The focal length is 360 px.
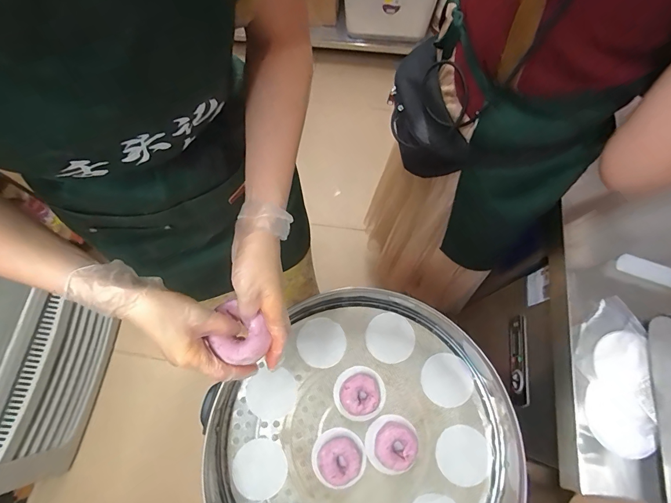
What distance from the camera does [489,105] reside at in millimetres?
503

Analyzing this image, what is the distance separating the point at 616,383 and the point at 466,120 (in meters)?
0.42

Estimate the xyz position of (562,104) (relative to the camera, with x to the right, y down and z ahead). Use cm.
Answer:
(26.4, -17.1, 42.7)

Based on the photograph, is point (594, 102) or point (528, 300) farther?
point (528, 300)

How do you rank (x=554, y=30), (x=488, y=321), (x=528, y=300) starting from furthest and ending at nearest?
(x=488, y=321) > (x=528, y=300) > (x=554, y=30)

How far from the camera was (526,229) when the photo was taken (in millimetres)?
638

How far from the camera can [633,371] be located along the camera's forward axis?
0.49 m

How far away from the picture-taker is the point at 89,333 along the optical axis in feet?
3.79

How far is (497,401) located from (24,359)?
1165 mm

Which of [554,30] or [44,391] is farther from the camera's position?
[44,391]

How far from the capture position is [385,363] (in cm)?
70.0

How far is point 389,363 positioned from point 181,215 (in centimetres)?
46.8

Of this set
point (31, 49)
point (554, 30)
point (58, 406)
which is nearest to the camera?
point (31, 49)

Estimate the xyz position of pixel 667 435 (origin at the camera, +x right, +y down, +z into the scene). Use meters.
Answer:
(0.433, 0.241, 0.474)

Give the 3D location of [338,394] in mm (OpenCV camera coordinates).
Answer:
(4, 264, 658)

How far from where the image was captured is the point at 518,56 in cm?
40.1

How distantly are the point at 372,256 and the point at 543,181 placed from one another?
31.86 inches

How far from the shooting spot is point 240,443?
647 millimetres

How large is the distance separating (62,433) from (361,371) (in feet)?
3.38

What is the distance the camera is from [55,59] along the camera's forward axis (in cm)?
20.0

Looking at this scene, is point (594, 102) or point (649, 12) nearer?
point (649, 12)

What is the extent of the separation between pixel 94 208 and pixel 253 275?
0.23 meters

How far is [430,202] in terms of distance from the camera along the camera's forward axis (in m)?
0.72
